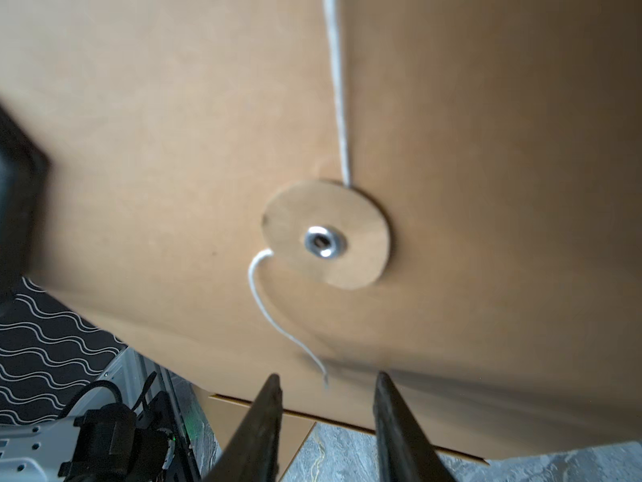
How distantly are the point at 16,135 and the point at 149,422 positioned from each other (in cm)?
59.1

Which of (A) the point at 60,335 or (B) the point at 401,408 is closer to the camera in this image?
(B) the point at 401,408

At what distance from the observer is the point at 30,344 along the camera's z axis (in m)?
0.544

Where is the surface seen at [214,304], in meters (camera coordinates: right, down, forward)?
(-0.039, 0.022, 0.101)

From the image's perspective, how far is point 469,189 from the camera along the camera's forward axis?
0.144 feet

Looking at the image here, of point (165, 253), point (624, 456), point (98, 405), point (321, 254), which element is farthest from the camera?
point (98, 405)

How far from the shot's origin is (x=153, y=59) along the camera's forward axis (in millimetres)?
44

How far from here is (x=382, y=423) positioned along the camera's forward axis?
80mm

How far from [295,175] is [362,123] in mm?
16

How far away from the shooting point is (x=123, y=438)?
377 millimetres

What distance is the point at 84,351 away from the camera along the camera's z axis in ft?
2.000

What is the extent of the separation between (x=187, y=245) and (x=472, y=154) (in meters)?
0.072

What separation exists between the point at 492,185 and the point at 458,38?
0.069 feet

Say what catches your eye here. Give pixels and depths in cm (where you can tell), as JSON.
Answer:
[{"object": "white string", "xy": [287, 334]}, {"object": "round paper button", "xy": [326, 237], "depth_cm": 5.8}]

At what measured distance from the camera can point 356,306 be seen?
0.079 m

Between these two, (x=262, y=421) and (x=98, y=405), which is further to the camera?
(x=98, y=405)

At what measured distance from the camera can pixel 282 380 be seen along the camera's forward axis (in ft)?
0.498

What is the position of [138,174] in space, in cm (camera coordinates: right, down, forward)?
(-4.1, -1.4, 6.2)
